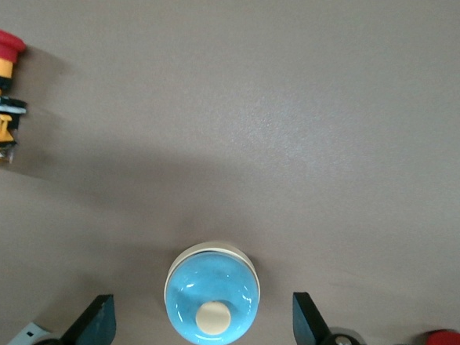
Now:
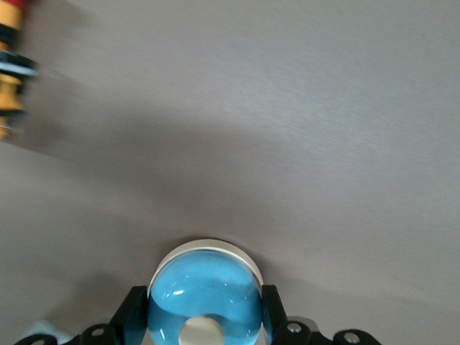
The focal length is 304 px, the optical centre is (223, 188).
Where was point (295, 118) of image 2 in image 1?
[240, 139]
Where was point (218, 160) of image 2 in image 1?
[179, 175]
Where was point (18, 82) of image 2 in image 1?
[9, 119]
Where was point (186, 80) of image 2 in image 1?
[150, 112]
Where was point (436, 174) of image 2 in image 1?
[357, 179]
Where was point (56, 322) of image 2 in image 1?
[41, 324]
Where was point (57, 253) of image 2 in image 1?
[45, 262]
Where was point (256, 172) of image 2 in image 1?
[211, 184]
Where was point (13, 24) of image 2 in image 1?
[6, 74]
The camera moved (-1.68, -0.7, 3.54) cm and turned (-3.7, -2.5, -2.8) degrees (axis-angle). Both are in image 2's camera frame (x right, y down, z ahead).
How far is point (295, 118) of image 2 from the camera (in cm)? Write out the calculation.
In image 1: (240, 139)
Lens distortion: small
Without the rotation = (240, 139) rotated by (3.7, 2.5, 2.8) degrees = (257, 120)
Disparity in x = 257 - 295 = -38 px
Pixels from centre = 257 - 223 = 34 px
Depth = (focal length * move right - pixels from centre * move ahead) / disparity = (304 * (-1.68) - 34 * 3.54) / (-38) = (-510.72 - 120.36) / (-38) = -631.08 / (-38) = 16.6 cm
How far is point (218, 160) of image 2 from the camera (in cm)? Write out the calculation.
In image 1: (179, 175)
Lens distortion: small
Without the rotation = (179, 175) rotated by (3.7, 2.5, 2.8) degrees = (193, 154)
Disparity in x = 193 - 218 = -25 px
Pixels from centre = 193 - 223 = -30 px
Depth = (focal length * move right - pixels from centre * move ahead) / disparity = (304 * (-1.68) - (-30) * 3.54) / (-25) = (-510.72 - (-106.2)) / (-25) = -404.52 / (-25) = 16.2 cm
